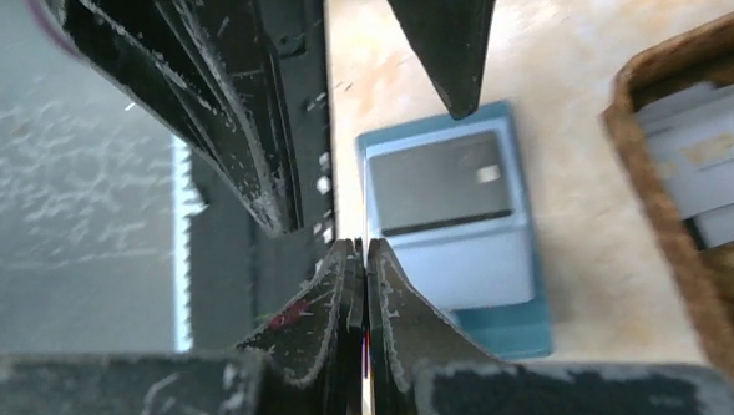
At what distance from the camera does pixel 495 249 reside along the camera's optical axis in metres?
0.32

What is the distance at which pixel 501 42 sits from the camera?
0.34 metres

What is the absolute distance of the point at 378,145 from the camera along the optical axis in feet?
1.16

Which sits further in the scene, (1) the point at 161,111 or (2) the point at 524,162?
(2) the point at 524,162

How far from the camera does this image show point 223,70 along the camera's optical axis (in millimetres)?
114

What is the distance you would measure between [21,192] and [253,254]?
23.9cm

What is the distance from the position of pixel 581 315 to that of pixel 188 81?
0.26 m

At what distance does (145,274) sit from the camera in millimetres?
419

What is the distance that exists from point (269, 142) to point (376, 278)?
0.145ft

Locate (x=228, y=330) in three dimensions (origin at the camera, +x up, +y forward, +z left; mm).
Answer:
(-87, 390, 98)

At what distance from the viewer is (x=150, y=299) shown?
1.363 ft

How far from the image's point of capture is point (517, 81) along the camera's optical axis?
0.34m

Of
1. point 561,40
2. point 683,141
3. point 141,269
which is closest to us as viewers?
point 683,141

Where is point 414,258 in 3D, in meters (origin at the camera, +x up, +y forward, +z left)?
(-0.031, 0.333, -0.029)

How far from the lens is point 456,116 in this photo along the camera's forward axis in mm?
199

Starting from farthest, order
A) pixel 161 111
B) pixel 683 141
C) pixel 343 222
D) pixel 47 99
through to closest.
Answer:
1. pixel 47 99
2. pixel 343 222
3. pixel 683 141
4. pixel 161 111

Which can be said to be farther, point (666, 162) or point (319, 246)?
point (319, 246)

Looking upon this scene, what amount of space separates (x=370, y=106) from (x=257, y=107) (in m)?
0.25

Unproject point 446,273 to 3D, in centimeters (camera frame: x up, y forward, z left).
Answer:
(-3.8, 31.7, -4.7)

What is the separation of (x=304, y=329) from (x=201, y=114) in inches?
3.26

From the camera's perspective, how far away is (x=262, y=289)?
0.39 m

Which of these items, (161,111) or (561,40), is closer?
(161,111)

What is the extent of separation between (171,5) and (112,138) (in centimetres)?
35.4
